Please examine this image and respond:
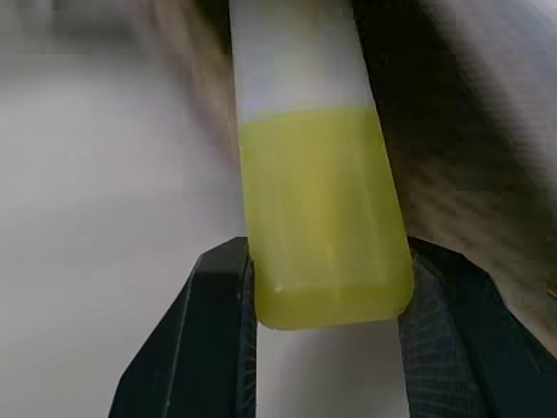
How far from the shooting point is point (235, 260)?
7.9 centimetres

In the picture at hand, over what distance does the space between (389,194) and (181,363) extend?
1.68 inches

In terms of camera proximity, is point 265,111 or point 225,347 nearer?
point 225,347

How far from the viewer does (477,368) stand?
6.3 centimetres

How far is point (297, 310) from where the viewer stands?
0.081 metres

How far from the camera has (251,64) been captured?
101mm

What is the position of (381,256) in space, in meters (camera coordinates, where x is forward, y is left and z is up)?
(0.083, -0.015, -0.007)

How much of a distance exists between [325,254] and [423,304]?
0.051 ft

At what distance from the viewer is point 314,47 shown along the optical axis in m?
0.102

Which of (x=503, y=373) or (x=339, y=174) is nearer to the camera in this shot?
(x=503, y=373)

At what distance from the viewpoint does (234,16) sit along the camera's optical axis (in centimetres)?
11.0

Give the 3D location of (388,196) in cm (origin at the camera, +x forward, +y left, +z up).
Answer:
(8.8, -1.7, 0.2)

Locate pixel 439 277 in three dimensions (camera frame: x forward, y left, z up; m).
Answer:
(0.075, -0.021, -0.009)

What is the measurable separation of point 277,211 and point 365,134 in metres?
0.020

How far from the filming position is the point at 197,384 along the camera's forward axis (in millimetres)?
62

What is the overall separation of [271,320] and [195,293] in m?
0.015

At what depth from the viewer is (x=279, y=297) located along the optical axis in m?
0.080

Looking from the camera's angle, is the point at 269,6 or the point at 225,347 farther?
the point at 269,6

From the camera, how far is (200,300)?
0.071m

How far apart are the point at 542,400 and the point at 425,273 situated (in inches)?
0.90
